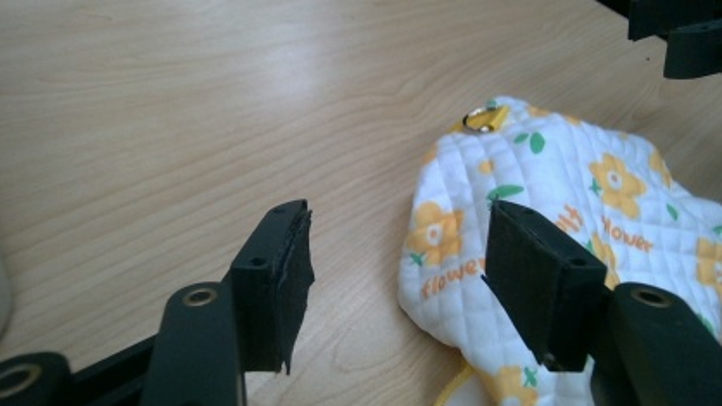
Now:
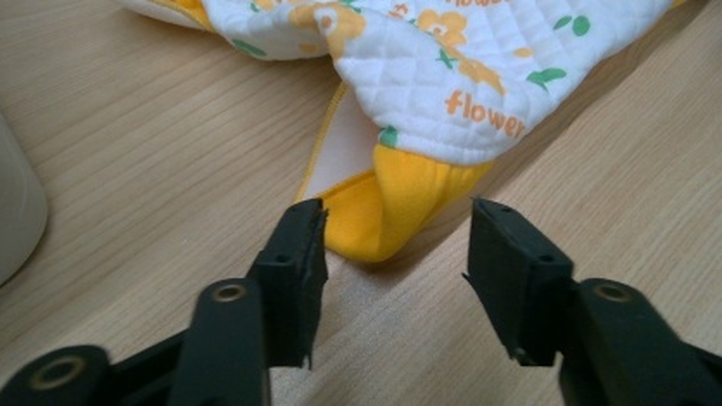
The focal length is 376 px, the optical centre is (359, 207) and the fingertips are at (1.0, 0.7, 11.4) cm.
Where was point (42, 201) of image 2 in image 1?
[5, 294]
